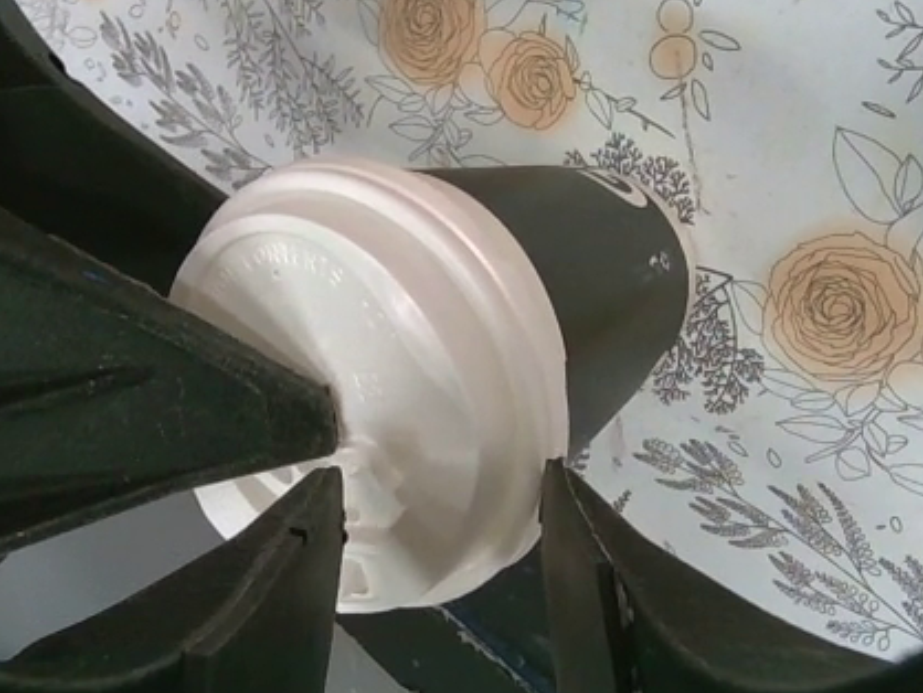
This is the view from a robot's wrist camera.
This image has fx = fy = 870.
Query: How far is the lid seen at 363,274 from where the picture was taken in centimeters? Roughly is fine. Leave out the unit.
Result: 14
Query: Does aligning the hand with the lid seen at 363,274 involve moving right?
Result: No
